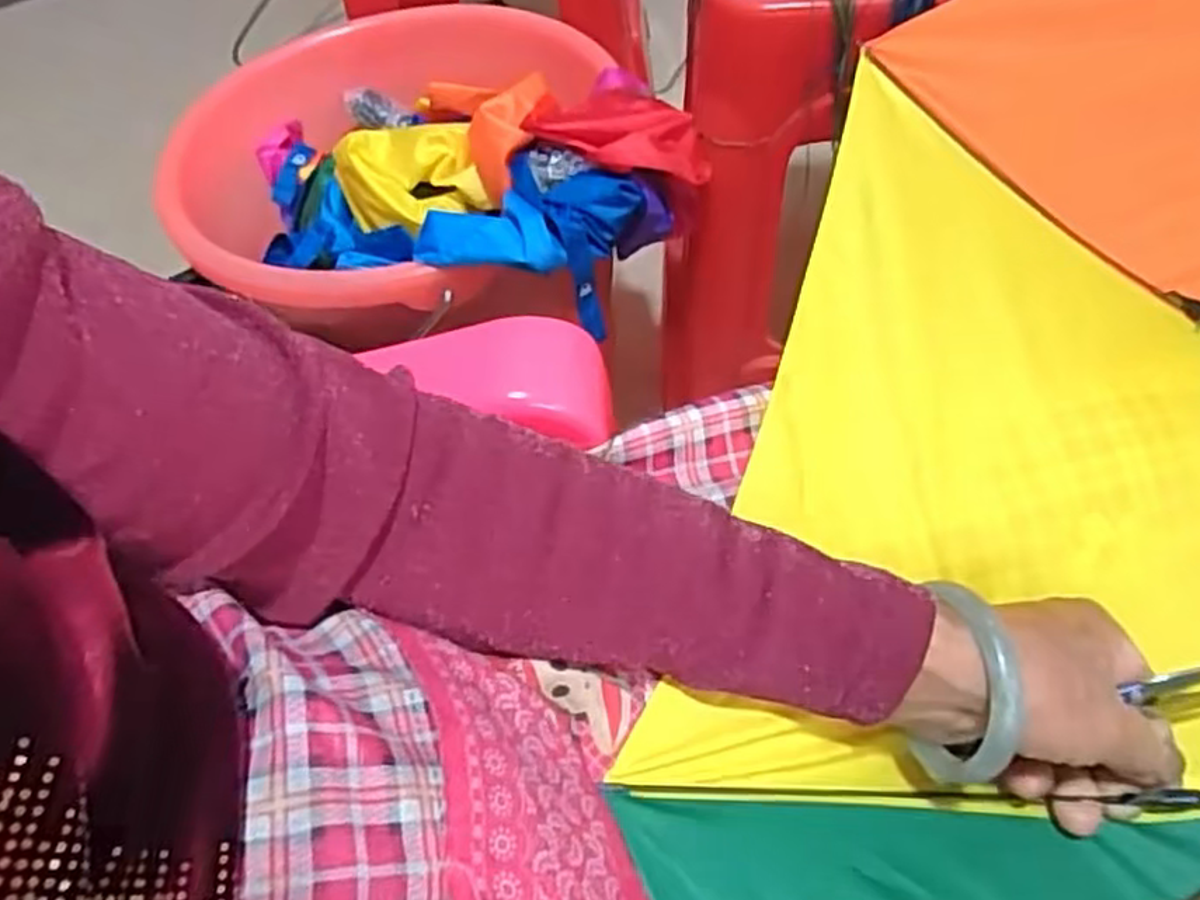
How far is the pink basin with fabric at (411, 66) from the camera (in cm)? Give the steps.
Opposite edges: (194, 103), (598, 100)
Actual span ≈ 33.5 cm
Span in the image = √((598 - 194)² + (103 - 100)²) = 404 px
Focal length ≈ 900 px
Depth = focal length × actual span / span in the image = 900 × 33.5 / 404 = 74.6 cm
